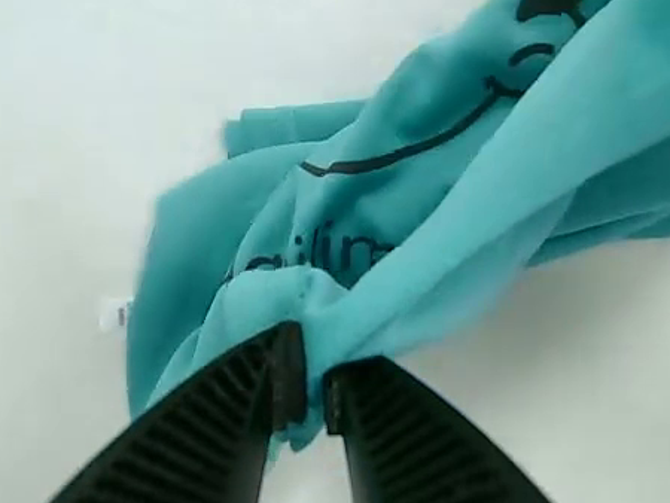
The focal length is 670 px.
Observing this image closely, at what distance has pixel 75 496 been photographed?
86mm

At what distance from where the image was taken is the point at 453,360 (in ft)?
0.743

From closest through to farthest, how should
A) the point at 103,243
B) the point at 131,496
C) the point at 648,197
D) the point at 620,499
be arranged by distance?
the point at 131,496
the point at 648,197
the point at 620,499
the point at 103,243

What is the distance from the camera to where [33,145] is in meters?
0.271

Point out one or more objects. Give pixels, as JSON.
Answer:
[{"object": "teal shirt", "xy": [541, 113]}]

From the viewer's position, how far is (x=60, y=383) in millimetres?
276

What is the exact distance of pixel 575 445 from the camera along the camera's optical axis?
0.711ft

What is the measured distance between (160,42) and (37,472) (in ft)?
0.597

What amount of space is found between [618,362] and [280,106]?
5.44 inches

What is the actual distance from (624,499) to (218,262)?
150 mm

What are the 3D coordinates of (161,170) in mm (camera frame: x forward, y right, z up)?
(254, -65, 31)

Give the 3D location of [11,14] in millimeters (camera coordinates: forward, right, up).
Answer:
(269, -128, 94)

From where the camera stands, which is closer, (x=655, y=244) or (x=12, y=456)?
(x=655, y=244)

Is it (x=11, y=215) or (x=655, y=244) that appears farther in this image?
(x=11, y=215)

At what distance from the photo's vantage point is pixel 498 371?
0.222 meters

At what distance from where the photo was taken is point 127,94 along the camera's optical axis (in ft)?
0.839

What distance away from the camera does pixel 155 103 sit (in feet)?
0.828

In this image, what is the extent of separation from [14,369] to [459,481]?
0.244m
